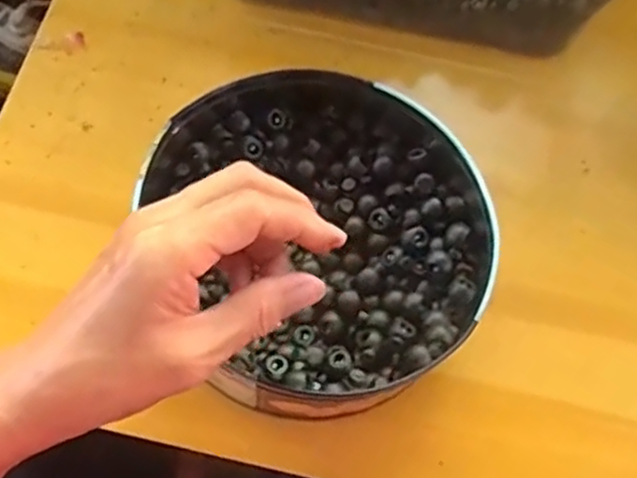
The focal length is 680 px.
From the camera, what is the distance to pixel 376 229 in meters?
0.405

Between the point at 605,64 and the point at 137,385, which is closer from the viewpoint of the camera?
the point at 137,385

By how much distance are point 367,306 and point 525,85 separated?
0.693ft

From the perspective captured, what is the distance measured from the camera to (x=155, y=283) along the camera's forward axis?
25.3cm

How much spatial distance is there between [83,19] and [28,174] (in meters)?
0.121

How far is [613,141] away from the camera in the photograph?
1.564 feet

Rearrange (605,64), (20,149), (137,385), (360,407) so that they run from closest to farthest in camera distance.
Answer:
(137,385)
(360,407)
(20,149)
(605,64)

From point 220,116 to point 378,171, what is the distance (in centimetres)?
10.2

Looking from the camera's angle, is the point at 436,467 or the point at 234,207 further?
the point at 436,467

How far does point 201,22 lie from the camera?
0.493 meters

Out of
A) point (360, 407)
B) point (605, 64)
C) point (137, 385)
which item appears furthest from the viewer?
point (605, 64)

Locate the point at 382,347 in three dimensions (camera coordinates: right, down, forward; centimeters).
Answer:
(3.6, 6.0, 37.8)

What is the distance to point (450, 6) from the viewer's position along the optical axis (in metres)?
0.462

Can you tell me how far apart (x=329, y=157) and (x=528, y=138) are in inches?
5.91

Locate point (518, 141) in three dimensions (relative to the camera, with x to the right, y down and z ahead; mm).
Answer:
(139, -68, 475)

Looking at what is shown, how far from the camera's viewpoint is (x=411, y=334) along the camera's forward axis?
0.381 metres

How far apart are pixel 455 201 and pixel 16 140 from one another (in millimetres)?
288

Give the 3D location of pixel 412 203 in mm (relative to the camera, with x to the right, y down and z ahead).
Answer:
(57, -21, 411)

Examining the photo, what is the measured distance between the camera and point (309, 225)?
0.284 m

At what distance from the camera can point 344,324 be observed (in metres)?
0.395

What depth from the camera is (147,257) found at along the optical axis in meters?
0.255

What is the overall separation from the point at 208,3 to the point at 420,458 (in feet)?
1.140

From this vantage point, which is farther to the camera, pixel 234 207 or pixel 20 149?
pixel 20 149
